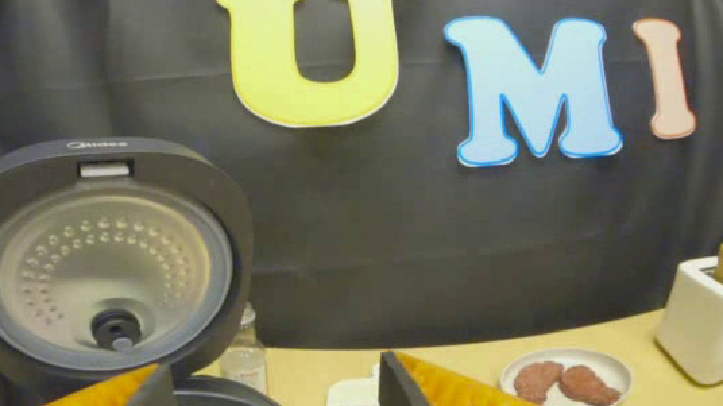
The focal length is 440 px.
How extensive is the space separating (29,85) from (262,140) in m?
0.502

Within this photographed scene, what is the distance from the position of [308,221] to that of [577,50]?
0.679 metres

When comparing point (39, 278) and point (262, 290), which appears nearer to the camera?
point (39, 278)

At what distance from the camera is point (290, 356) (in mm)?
754

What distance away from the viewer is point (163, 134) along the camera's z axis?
70.6cm

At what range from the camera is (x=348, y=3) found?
0.732 metres

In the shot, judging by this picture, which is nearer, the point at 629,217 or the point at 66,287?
the point at 66,287

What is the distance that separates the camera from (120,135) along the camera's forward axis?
27.29 inches

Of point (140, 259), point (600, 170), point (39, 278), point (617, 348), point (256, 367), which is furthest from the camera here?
point (600, 170)

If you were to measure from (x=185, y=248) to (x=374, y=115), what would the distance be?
0.507 meters

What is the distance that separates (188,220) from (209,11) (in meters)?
0.585

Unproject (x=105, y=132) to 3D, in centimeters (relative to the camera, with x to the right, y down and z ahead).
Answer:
(-47.0, -14.1, 68.6)

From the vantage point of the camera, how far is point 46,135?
654 mm

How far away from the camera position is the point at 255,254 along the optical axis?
0.771m

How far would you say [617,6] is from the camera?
2.535 ft

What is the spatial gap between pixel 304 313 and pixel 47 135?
632mm

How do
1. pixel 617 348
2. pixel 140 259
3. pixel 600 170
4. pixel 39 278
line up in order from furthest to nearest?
pixel 600 170, pixel 617 348, pixel 140 259, pixel 39 278

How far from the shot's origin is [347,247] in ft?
2.559

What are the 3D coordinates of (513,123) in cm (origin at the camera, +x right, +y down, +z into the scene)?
(29.9, -16.4, 78.8)

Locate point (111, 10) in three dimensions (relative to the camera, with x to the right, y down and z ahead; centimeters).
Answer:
(-47.8, -42.7, 65.8)

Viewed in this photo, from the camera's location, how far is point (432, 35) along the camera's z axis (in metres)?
0.751

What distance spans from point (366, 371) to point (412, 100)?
1.801ft

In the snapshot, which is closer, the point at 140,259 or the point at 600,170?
the point at 140,259
